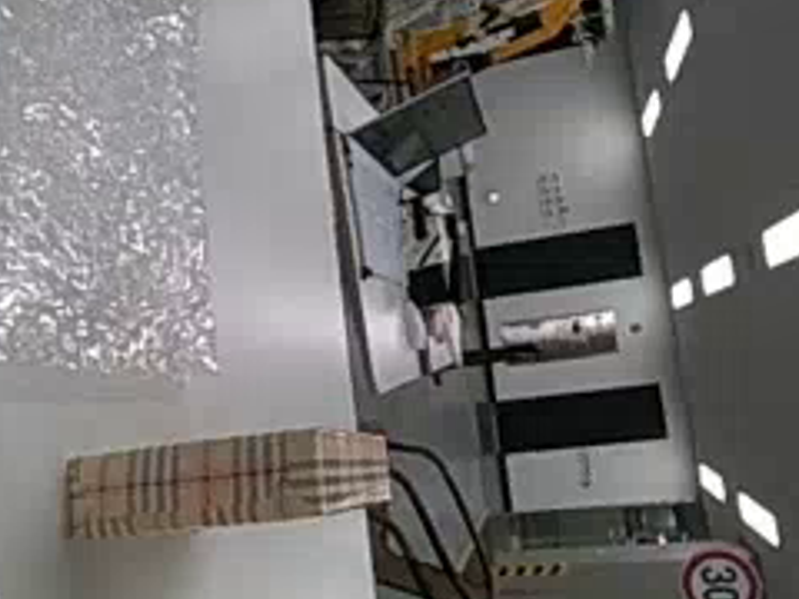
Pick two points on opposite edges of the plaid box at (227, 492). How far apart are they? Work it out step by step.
Physical size: about 2.9 cm
Endpoints: (222, 442), (231, 525)
Size in pixels = sqrt((231 - 222)^2 + (525 - 442)^2) = 83 px
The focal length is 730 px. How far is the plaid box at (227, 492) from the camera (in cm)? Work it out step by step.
Distance from the camera = focal length * physical size / size in pixels = 730 * 2.9 / 83 = 25.5 cm
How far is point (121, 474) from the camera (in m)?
0.270
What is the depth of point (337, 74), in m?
1.314
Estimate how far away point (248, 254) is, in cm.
48.9
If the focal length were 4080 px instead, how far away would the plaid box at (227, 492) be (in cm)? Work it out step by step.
Distance from the camera = focal length * physical size / size in pixels = 4080 * 2.9 / 83 = 142.6 cm
